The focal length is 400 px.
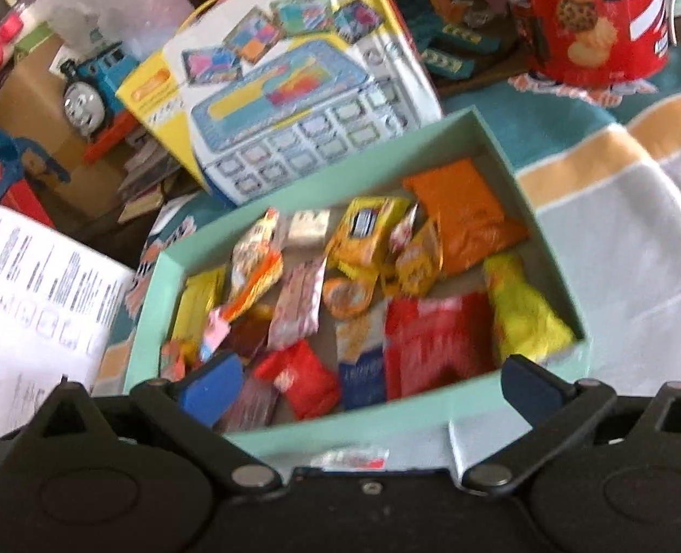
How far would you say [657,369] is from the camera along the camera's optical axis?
0.608 ft

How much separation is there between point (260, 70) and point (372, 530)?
40.8 cm

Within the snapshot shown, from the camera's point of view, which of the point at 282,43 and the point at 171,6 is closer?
the point at 282,43

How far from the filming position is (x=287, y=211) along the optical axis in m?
0.409

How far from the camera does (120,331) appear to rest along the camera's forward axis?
0.518 m

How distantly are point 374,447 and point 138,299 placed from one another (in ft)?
1.405

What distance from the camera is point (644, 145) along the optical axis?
0.265m

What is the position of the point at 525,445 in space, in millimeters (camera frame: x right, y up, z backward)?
(32, -30, -61)

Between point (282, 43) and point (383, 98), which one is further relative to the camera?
point (383, 98)

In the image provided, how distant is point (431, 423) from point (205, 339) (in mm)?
215

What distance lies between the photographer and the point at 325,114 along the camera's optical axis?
0.412 meters

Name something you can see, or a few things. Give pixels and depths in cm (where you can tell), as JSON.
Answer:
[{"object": "bright yellow bag", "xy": [523, 314], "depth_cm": 20.2}, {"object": "printed sheet", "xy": [1, 293]}, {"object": "striped blanket", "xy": [668, 249], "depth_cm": 21.5}]

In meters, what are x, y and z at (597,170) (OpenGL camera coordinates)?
(0.215, 0.088, -0.280)

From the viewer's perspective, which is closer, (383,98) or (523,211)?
(523,211)

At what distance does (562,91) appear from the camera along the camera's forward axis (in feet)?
1.117

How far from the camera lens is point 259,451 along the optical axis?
273 mm

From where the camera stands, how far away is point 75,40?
1.806ft

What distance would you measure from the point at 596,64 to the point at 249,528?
445 mm
